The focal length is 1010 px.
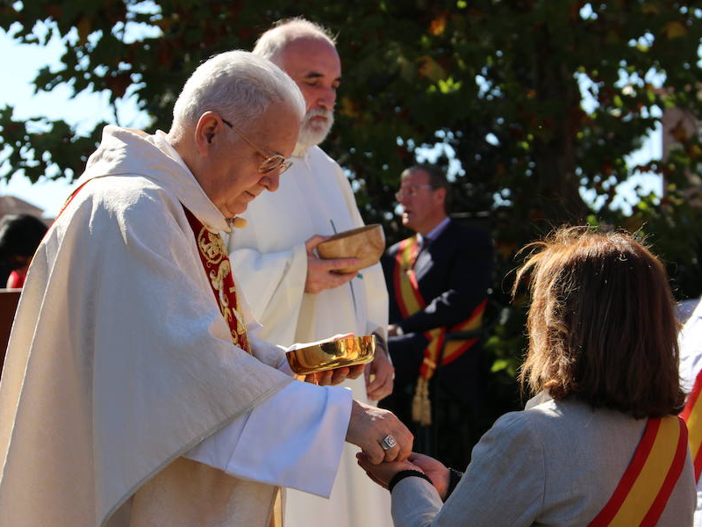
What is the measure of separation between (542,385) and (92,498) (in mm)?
1028

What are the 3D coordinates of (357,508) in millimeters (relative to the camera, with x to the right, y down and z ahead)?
(24, 908, 3729)

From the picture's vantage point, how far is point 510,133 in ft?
27.5

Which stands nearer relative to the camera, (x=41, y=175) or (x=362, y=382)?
(x=362, y=382)

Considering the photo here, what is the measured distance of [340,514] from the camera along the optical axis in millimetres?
3637

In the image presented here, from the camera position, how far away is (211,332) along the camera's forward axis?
2.14 metres

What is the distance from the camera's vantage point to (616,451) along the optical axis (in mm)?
2054

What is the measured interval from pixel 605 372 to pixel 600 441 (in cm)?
14

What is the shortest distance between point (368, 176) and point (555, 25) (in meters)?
2.28

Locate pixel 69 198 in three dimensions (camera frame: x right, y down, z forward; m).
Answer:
(-0.67, -0.15, 2.41)

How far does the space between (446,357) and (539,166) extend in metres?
2.09

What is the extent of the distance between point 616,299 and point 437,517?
59 cm

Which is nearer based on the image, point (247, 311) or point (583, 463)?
point (583, 463)

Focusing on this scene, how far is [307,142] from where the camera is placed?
3828 mm

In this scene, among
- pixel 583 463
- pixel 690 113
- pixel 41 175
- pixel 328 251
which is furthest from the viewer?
pixel 690 113

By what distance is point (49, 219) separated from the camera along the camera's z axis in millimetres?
12501

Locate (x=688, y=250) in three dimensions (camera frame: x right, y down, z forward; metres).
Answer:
(2.59, -0.10, 7.73)

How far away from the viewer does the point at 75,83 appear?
674cm

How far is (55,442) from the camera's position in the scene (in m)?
2.24

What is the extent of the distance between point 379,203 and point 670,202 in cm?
250

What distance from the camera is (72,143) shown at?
21.2 ft

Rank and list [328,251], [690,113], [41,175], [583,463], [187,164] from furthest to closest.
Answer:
1. [690,113]
2. [41,175]
3. [328,251]
4. [187,164]
5. [583,463]

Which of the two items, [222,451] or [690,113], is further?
[690,113]
